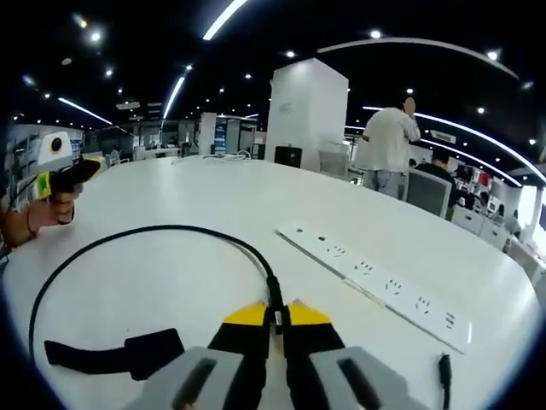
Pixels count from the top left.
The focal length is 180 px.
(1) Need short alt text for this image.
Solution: Gripper and black cable on an office table
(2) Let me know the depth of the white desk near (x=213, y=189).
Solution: Around 0.431 m.
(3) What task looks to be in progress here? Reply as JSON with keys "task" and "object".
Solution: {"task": "handling a cable with the gripper", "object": "black cable"}
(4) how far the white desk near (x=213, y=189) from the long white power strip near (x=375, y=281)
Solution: Around 0.401 m.
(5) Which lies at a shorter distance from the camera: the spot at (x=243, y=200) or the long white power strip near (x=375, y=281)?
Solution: The long white power strip near (x=375, y=281).
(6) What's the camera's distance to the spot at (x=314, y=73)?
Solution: Around 2.048 m.
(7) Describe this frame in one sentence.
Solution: A fisheye wrist view shows a gripper with yellow-tipped jaws at a black cable on a white table, with a white power strip to the right, another hand-held device at the left and people in an office behind.
